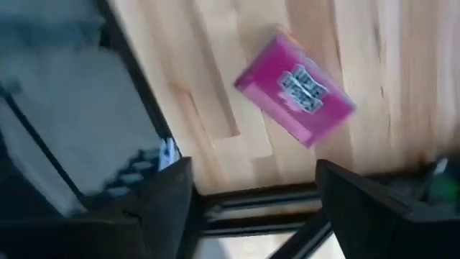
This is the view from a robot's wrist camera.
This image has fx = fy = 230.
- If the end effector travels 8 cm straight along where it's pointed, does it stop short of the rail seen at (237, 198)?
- Yes.
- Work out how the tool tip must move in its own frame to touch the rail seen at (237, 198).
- 0.5 cm to the left, 15.8 cm down and 19.1 cm forward.
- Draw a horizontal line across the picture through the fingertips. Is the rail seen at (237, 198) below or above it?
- Below.
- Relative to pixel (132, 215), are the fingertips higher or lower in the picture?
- Higher.
